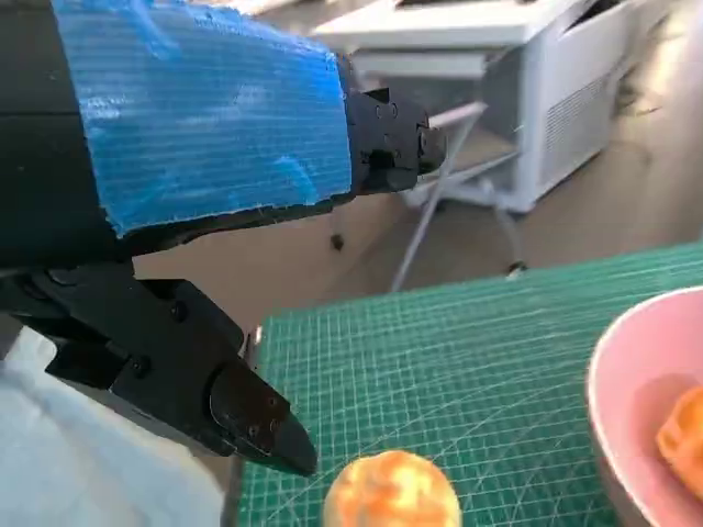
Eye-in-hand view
Question: Depth reading at the bun located at (392,495)? (Unit: m) Leave out the unit.
Answer: 0.237

Question: Depth reading at point (432,455)? (Unit: m) Leave out the unit.
Answer: 0.296

Question: Depth reading at point (472,488)? (Unit: m) Leave out the unit.
Answer: 0.275

Question: Depth reading at point (647,267)? (Unit: m) Leave out the unit.
Answer: 0.398

Question: Depth reading at point (543,337)? (Unit: m) Leave out the unit.
Answer: 0.357

Question: Depth reading at point (466,447)? (Unit: m) Leave out the unit.
Answer: 0.296

Question: Find the depth of point (627,381). (Unit: m) Leave out the unit.
Answer: 0.250

Question: Quick check: how far is point (543,337) from the bun located at (392,495)? (Unit: m) Leave out the unit.
Answer: 0.194

